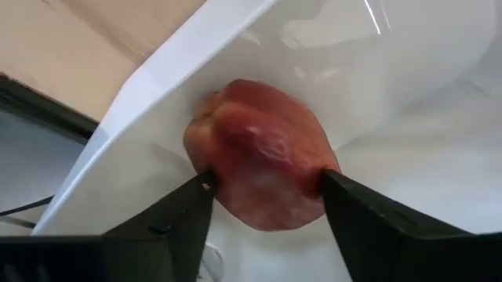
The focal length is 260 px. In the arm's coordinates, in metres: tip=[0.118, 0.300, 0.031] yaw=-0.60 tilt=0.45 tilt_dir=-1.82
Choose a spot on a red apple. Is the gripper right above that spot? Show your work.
Red apple: at (263, 172)
Spot straight below the gripper: (275, 184)
Error right in the image ≈ -0.006 m
Error up in the image ≈ 0.012 m
Image right, in the arm's axes = (cos(yaw), sin(yaw)) = (cos(-0.60), sin(-0.60)) = (0.825, -0.565)
Image up, in the arm's axes = (-sin(yaw), cos(yaw)) = (0.565, 0.825)
Move = error right * image right + error up * image up = -0.006 * (0.825, -0.565) + 0.012 * (0.565, 0.825) = (0.002, 0.013) m
Goal = tip + move = (0.118, 0.300) + (0.002, 0.013) = (0.120, 0.313) m
Length of the move = sqrt(0.002^2 + 0.013^2) = 0.013 m
Lined up (within 0.02 m)? 0.013 < 0.02, so yes
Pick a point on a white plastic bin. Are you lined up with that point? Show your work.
White plastic bin: at (408, 157)
Spot straight below the gripper: (275, 184)
Error right in the image ≈ 0.082 m
Error up in the image ≈ -0.017 m (as if seen from straight overhead; perspective puts the point's pixel above the landing spot)
Image right, in the arm's axes = (cos(yaw), sin(yaw)) = (cos(-0.60), sin(-0.60)) = (0.825, -0.565)
Image up, in the arm's axes = (-sin(yaw), cos(yaw)) = (0.565, 0.825)
Move = error right * image right + error up * image up = 0.082 * (0.825, -0.565) + (-0.017) * (0.565, 0.825) = (0.058, -0.060) m
Goal = tip + move = (0.118, 0.300) + (0.058, -0.060) = (0.176, 0.240) m
Length of the move = sqrt(0.058^2 + (-0.060)^2) = 0.083 m
Lined up (within 0.02 m)? 0.083 >= 0.02, so no
